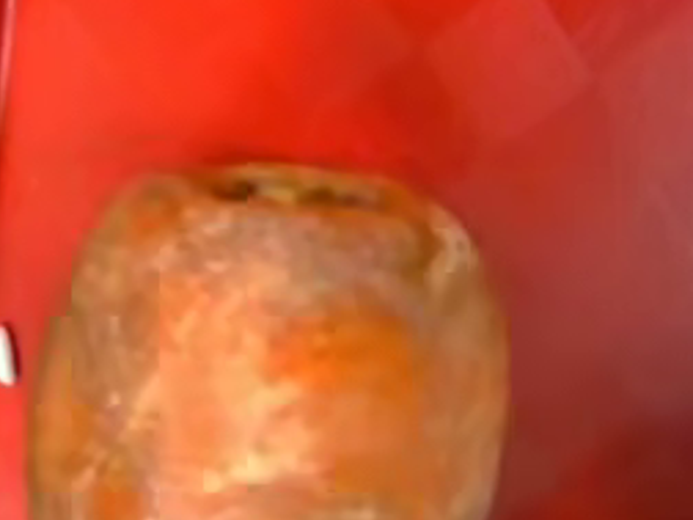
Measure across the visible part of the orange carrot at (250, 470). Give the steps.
Real span ≈ 3.7 cm
Edges: (28, 470), (496, 470)
Span in pixels = 496 - 28 = 468 px
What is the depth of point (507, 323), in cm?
9.6
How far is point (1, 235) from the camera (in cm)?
8.9
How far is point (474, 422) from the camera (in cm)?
6.8
